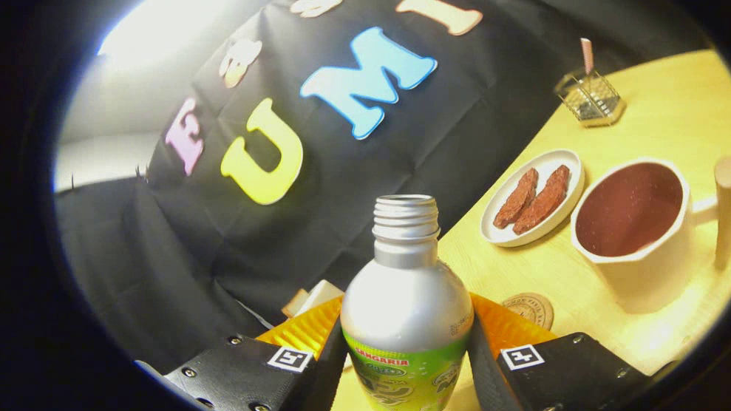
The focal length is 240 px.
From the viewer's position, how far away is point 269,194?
0.710m

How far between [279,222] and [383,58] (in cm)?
63.6

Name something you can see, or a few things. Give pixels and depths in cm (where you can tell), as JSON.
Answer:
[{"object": "wire holder", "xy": [590, 99]}, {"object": "yellow table", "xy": [668, 109]}, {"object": "white cup", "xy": [640, 233]}, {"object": "small white plate", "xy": [495, 227], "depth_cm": 33.8}, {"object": "silver bottle", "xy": [406, 300], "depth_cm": 9.2}, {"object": "round cork coaster", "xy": [531, 307], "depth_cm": 16.9}]

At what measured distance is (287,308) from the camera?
43.2 cm

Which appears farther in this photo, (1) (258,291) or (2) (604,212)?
(1) (258,291)

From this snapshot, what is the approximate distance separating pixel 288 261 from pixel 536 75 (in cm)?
101.6

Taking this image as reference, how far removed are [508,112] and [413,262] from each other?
639 mm

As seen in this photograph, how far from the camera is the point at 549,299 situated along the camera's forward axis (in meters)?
0.159

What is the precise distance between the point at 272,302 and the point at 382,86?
0.898 m

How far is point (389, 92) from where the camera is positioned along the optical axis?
584mm

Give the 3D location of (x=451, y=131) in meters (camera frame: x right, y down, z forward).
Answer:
(0.217, -0.221, 0.568)

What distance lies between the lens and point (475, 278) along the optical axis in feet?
0.948

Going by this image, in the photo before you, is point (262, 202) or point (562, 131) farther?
point (262, 202)

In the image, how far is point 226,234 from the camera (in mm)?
781

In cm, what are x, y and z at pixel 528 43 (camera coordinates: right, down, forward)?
(47.6, -59.3, 45.8)

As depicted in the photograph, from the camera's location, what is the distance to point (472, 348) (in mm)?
91

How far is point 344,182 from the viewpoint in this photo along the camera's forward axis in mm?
652

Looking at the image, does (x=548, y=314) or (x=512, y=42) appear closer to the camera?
(x=548, y=314)
